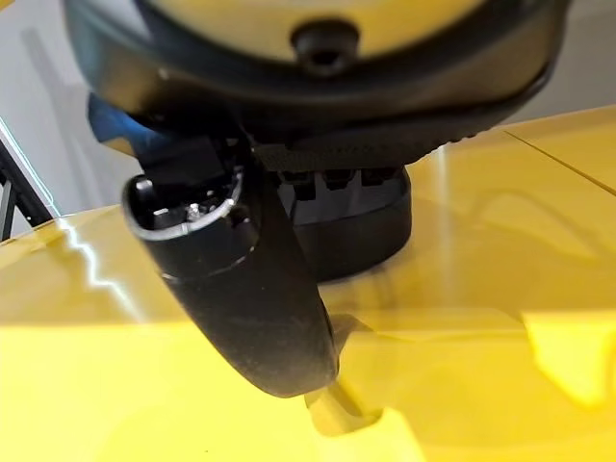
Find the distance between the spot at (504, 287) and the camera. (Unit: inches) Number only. 5.0
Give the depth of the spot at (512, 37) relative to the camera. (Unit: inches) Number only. 1.6
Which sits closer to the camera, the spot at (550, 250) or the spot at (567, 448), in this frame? spot at (567, 448)
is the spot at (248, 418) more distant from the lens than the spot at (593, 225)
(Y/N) N
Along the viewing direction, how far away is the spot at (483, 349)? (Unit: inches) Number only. 4.2
